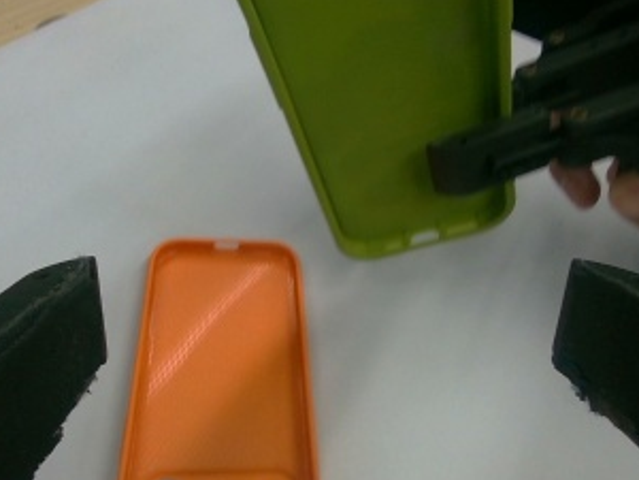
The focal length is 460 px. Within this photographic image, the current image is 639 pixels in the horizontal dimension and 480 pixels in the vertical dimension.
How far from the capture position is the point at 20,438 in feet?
0.19

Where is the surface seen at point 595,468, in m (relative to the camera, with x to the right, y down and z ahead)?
(0.125, 0.104, 0.217)

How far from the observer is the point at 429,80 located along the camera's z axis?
6.26 inches

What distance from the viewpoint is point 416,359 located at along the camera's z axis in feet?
0.75

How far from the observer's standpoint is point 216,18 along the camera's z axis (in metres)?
0.37

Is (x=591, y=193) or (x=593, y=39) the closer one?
(x=593, y=39)

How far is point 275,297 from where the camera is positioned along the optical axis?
23.1 cm

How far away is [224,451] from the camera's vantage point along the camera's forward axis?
0.19 meters

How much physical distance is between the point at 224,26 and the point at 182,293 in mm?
241

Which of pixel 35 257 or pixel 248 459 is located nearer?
pixel 248 459

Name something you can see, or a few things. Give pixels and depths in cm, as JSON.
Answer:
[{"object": "green case", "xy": [390, 105], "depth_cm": 16.4}, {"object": "orange phone case", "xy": [222, 372], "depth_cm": 20.4}]

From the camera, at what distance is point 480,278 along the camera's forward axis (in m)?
0.27

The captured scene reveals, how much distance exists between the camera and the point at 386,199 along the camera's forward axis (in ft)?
0.64

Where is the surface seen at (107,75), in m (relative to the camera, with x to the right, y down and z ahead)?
(-0.145, -0.112, 0.307)

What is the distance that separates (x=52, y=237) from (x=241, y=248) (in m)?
0.10

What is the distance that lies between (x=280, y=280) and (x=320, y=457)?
0.09m

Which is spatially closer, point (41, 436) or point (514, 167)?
point (41, 436)
